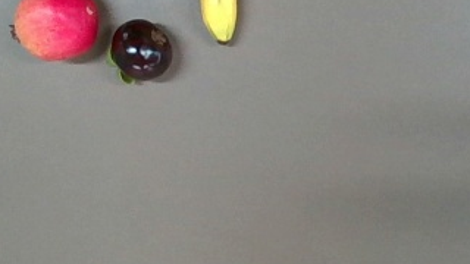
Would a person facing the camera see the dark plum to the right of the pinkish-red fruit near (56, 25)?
no
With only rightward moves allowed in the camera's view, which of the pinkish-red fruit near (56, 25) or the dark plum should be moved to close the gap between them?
the pinkish-red fruit
